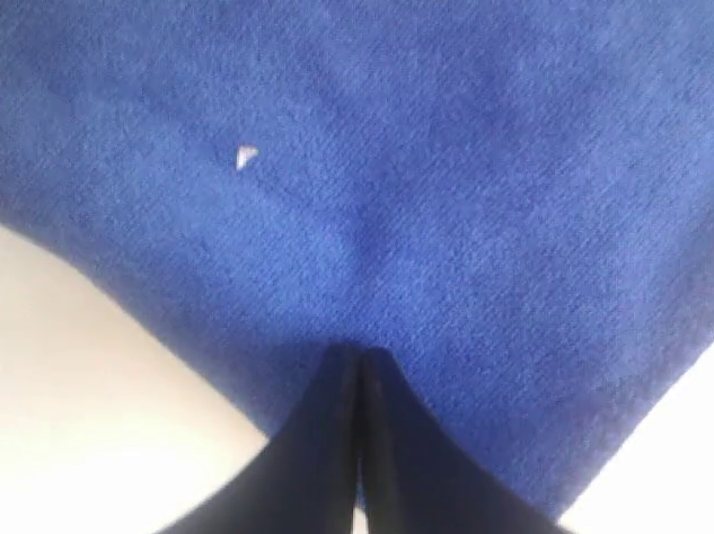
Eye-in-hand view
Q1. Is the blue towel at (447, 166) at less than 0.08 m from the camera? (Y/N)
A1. N

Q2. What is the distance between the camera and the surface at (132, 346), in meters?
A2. 0.141 m

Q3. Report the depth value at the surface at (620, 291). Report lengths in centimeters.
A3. 11.6 cm

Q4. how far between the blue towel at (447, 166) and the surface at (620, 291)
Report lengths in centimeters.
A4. 4.4 cm

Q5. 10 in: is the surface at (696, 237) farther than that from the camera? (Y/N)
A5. N

